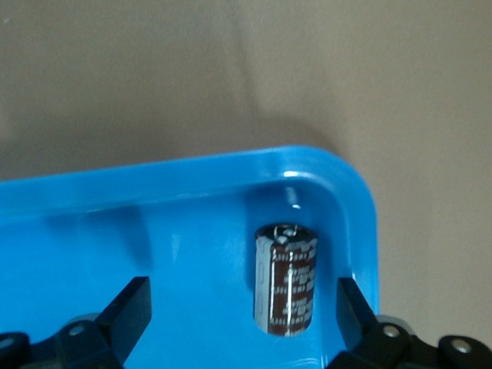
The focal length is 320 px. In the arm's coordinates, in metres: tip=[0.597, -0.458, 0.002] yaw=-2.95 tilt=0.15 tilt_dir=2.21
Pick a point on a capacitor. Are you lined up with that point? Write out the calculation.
Capacitor: at (285, 246)
Going straight down, the gripper lands at: (243, 288)
Offset right in the picture ≈ 0.019 m
Offset up in the picture ≈ 0.036 m
Picture right, in the arm's axes = (cos(yaw), sin(yaw)) = (cos(-2.95), sin(-2.95)) = (-0.982, -0.190)
Picture up, in the arm's axes = (-sin(yaw), cos(yaw)) = (0.190, -0.982)
Move = offset right * picture right + offset up * picture up = 0.019 * (-0.982, -0.190) + 0.036 * (0.190, -0.982) = (-0.012, -0.039) m
New position = tip + move = (0.597, -0.458) + (-0.012, -0.039) = (0.585, -0.497) m
Distance to move = sqrt((-0.012)^2 + (-0.039)^2) = 0.041 m
Lined up (within 0.02 m)? 0.041 >= 0.02, so no
